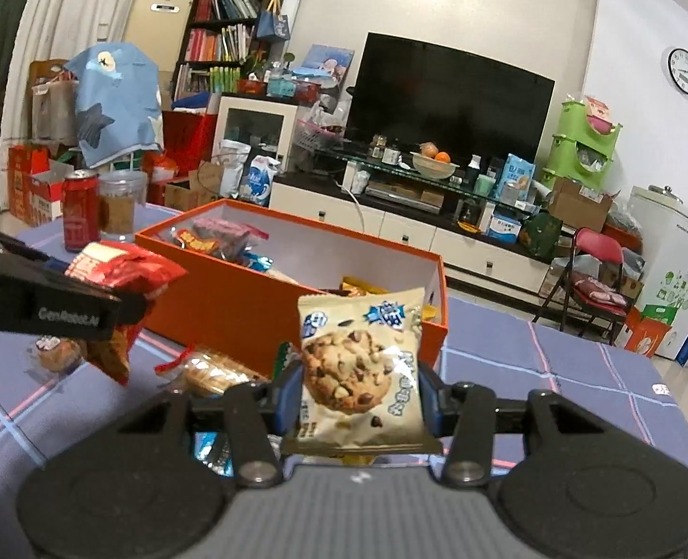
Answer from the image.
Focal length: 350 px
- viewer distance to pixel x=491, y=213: 1.5m
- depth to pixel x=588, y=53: 1.5m
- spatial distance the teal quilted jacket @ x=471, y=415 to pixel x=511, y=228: Not in frame
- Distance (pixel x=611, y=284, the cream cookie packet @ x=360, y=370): 1.7m
